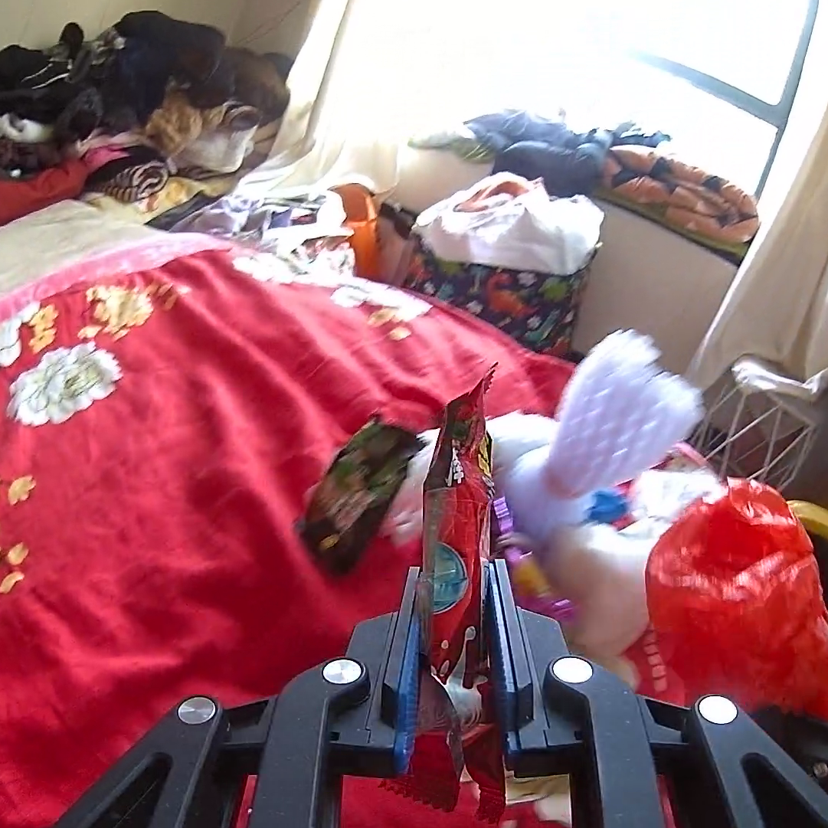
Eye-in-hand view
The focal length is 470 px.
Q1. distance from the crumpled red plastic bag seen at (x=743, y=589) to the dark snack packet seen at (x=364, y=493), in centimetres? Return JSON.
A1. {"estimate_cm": 16.3}

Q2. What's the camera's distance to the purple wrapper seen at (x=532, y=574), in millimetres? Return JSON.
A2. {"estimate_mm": 212}

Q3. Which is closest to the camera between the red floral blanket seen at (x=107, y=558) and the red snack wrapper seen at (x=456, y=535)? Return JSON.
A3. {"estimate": "red snack wrapper"}

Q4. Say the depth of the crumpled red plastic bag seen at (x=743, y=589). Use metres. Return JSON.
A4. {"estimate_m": 0.098}

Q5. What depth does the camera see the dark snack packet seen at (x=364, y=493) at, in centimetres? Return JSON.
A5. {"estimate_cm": 21.5}

